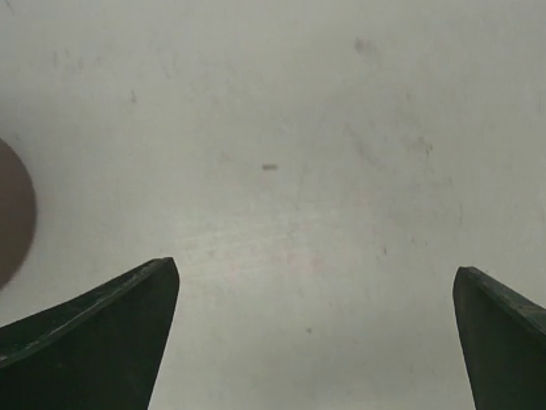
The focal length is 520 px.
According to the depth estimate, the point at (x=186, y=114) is 42.6 cm from the camera.
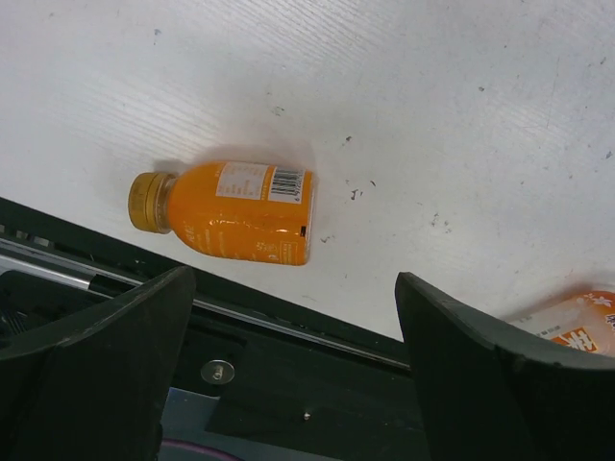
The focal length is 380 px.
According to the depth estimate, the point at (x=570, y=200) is 30.0 cm from the camera.
